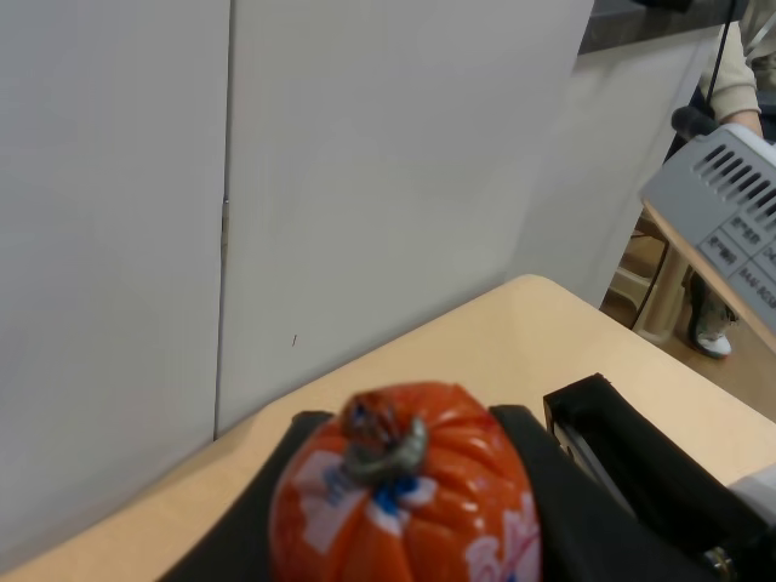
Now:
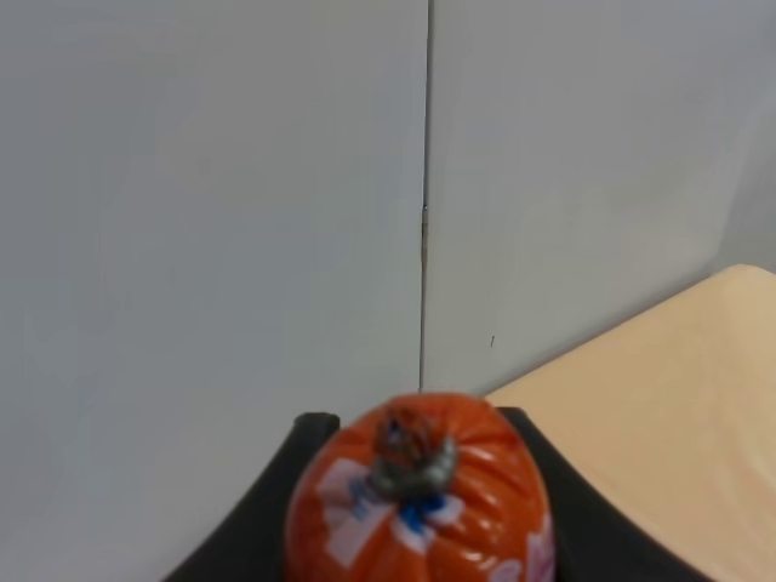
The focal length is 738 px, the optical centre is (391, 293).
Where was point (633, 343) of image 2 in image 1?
[431, 345]
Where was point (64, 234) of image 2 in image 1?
out of view
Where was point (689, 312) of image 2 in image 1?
[482, 316]
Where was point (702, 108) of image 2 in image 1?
[497, 127]
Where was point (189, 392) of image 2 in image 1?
out of view
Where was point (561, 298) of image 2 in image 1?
[365, 300]
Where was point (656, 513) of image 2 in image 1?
hidden
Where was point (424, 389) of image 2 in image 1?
[222, 389]
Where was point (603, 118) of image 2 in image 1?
[406, 127]
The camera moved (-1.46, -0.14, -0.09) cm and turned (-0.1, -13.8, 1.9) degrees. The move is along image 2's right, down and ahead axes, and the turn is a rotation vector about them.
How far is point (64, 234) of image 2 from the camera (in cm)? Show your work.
Same point in image 1: out of view, so can't triangulate
Depth ~ 35.6 cm
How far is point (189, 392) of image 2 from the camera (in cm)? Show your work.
Same point in image 1: out of view, so can't triangulate
Depth ~ 45.4 cm
